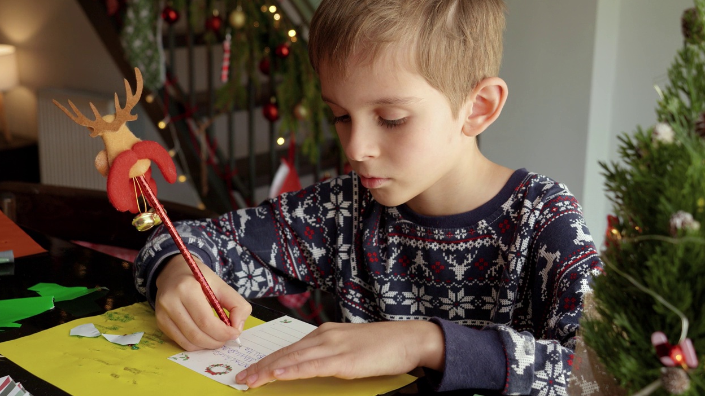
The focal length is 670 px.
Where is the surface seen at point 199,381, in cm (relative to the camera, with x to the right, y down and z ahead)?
(-15, 18, 68)

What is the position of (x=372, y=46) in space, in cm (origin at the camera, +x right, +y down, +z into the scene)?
(3, -19, 85)

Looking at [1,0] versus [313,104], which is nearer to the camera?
[313,104]

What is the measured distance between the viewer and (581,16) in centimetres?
184

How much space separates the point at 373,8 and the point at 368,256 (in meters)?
0.39

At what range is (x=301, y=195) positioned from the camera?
1160 mm

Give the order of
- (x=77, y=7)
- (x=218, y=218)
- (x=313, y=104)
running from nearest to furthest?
(x=218, y=218) < (x=313, y=104) < (x=77, y=7)

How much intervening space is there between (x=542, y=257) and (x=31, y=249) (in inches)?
31.5

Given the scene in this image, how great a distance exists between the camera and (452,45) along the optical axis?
0.91 metres

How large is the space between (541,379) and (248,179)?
2.34 m

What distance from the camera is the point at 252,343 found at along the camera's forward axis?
768mm

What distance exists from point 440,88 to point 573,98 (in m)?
1.15

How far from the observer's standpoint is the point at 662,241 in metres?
0.39

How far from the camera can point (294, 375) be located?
648mm

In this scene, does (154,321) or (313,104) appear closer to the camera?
(154,321)

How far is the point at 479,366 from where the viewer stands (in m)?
0.66

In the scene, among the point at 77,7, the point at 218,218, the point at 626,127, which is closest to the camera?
the point at 218,218

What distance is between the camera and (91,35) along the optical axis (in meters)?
4.04

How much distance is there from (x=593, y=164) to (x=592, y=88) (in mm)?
223

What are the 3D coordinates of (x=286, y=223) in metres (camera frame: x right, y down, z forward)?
(-0.11, 0.04, 1.15)

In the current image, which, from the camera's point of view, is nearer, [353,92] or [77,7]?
[353,92]

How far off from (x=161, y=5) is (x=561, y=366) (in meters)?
2.99

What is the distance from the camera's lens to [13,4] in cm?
437
